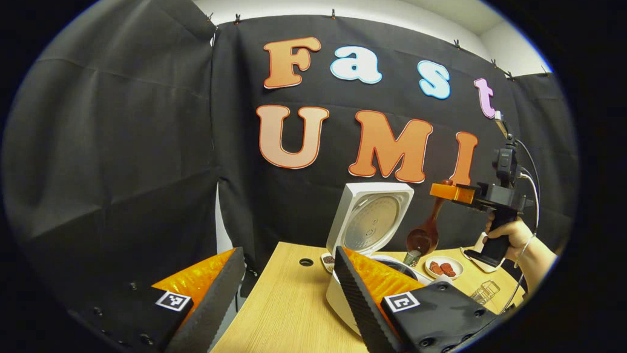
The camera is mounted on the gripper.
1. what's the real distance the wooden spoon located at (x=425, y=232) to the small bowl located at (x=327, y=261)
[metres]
~0.472 m.
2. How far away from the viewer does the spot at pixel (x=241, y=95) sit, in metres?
~0.819 m.
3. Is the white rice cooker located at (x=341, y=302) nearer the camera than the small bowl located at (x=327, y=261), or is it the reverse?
The white rice cooker.
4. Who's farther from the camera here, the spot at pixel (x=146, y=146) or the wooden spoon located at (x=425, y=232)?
The spot at pixel (x=146, y=146).
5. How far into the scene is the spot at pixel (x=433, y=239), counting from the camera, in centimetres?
~35.3 cm.
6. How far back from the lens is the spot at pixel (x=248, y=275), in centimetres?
~105.8 cm.
